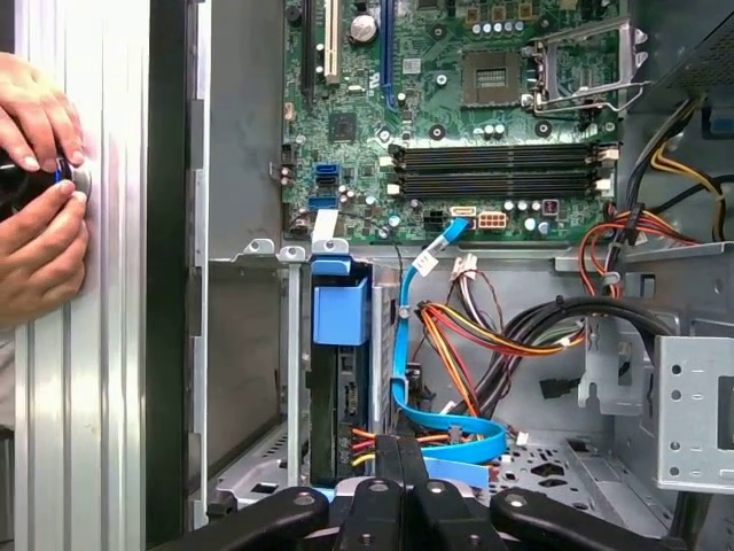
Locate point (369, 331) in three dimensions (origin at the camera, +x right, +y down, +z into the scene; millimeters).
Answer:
(1, 24, 217)

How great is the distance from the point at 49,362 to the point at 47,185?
163 mm

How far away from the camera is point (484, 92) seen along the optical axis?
328 mm

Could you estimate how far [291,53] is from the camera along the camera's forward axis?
0.356m

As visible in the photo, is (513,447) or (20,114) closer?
(513,447)

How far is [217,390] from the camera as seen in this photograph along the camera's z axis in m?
0.260

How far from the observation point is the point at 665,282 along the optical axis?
0.244 meters

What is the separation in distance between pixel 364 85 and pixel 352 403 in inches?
9.72

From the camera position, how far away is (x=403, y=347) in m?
0.278

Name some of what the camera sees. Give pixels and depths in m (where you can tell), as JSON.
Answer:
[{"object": "disk", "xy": [342, 379], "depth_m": 0.209}, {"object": "flat blue data cable", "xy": [465, 451]}]

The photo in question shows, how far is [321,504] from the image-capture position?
0.342ft

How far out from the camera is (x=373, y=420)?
0.698 ft

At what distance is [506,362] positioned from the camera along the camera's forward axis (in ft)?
0.926

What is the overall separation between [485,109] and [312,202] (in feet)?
0.477

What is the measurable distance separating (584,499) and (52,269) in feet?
1.413

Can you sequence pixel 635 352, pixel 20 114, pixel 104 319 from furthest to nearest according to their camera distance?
pixel 104 319 → pixel 20 114 → pixel 635 352

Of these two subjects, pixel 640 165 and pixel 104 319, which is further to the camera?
pixel 104 319

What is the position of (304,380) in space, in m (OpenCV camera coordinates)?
(-0.030, 0.047, 0.218)
